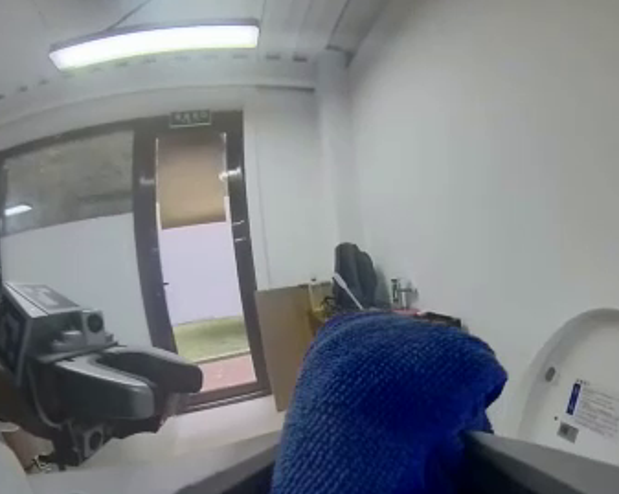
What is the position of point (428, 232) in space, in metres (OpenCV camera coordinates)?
(0.535, -0.076, 1.181)

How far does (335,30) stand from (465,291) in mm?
2171

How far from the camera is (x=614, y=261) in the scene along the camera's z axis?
37.5 centimetres

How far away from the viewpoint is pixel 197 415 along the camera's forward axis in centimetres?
212.3

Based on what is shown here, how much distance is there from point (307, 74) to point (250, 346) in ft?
8.136

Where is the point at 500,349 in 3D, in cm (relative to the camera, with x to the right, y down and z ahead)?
(62.8, 34.2, 73.8)

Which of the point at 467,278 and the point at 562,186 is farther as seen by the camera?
the point at 467,278

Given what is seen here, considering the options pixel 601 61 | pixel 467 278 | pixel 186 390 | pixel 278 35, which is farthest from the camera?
pixel 278 35

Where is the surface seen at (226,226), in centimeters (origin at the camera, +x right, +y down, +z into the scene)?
(-70.8, -17.6, 244.7)

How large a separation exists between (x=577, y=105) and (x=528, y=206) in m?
0.315

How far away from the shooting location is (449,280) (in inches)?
40.81

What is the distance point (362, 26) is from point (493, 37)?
58.29 inches

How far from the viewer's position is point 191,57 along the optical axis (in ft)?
7.726

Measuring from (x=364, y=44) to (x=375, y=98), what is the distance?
0.595 metres

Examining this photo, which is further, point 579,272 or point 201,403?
point 201,403

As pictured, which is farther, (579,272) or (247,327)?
(247,327)

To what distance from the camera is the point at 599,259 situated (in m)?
0.415

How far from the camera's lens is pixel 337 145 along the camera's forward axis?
2.196m

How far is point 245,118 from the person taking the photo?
2.420m

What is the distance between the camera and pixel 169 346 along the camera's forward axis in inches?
92.63

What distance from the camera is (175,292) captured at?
7.855 ft

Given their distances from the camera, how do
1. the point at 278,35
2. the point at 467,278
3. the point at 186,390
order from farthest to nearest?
the point at 278,35, the point at 467,278, the point at 186,390

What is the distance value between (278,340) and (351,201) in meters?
1.233
